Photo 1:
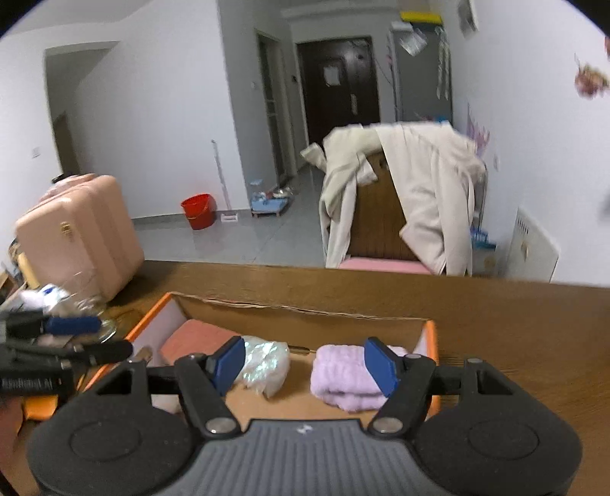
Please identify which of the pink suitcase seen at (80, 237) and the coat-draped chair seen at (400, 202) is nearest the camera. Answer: the pink suitcase
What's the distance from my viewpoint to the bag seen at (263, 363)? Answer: 10 inches
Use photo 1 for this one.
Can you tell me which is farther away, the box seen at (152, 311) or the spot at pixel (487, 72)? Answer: the spot at pixel (487, 72)
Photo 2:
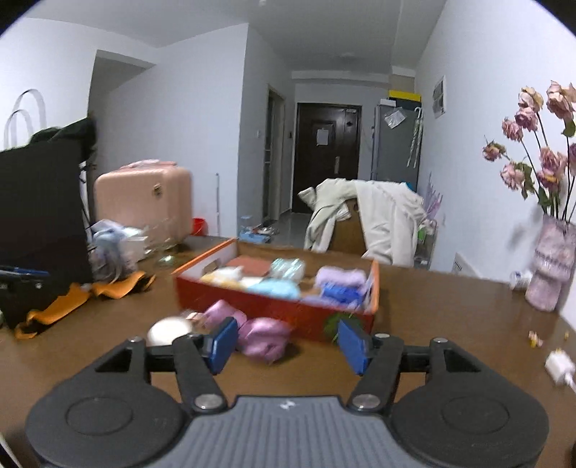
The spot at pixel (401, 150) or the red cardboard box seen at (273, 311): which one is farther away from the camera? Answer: the spot at pixel (401, 150)
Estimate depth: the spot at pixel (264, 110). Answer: 125 inches
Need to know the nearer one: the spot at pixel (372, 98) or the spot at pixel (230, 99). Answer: the spot at pixel (230, 99)
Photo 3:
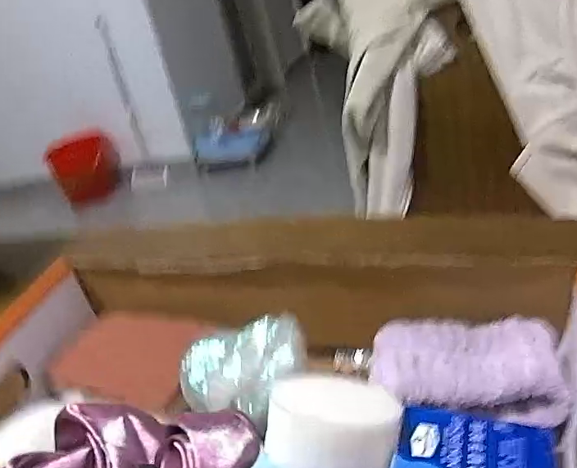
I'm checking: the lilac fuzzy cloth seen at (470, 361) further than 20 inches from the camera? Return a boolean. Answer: false
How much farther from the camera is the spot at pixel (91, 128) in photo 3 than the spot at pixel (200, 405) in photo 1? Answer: 111 inches
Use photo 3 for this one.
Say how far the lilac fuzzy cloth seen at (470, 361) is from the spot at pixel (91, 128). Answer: 113 inches
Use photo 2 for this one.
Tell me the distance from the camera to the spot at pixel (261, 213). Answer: 148 inches
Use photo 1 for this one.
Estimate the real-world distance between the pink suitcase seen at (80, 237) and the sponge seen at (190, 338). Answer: 12 inches
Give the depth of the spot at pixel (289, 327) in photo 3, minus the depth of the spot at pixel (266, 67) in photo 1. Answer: -101 inches
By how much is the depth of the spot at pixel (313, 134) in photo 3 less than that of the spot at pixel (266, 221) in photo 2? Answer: 44 inches
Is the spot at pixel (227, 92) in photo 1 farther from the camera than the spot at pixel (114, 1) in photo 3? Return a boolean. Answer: false
